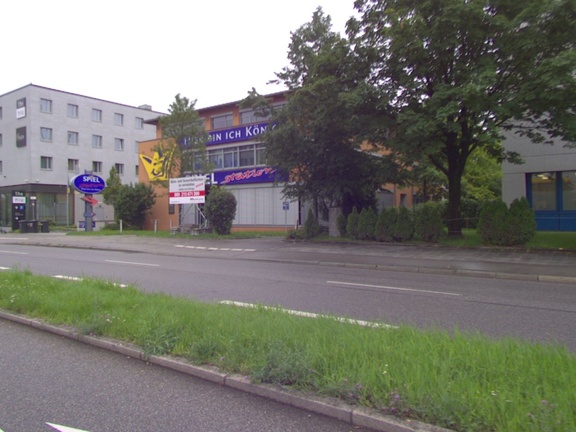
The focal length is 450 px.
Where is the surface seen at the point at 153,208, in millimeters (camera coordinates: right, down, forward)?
(-11978, -658, 38890)

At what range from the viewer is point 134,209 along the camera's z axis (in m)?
35.9

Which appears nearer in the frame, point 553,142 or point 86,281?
point 86,281

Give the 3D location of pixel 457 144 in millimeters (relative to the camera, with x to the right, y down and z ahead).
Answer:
(6303, -2611, 17580)

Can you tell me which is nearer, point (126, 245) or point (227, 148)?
point (126, 245)

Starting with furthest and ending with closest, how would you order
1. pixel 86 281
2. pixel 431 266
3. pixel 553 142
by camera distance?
pixel 553 142
pixel 431 266
pixel 86 281

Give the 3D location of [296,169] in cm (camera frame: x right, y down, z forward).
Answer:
(36, -216, 2135)

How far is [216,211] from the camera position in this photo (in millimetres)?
24500

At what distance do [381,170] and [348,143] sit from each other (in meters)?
3.02

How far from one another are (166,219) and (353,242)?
2276 centimetres

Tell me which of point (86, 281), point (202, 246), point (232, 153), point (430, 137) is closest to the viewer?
point (86, 281)

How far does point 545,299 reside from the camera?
8.81m

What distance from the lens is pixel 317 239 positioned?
20703 millimetres

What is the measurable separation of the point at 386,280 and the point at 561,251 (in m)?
7.67

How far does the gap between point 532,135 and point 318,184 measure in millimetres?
8833

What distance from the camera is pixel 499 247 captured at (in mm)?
16544

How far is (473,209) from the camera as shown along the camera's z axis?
995 inches

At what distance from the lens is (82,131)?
167 feet

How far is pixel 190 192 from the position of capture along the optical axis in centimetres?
2587

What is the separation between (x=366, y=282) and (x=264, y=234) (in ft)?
67.2

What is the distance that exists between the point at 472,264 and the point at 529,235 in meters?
3.67

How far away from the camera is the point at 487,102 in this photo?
615 inches

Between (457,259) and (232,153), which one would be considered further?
(232,153)
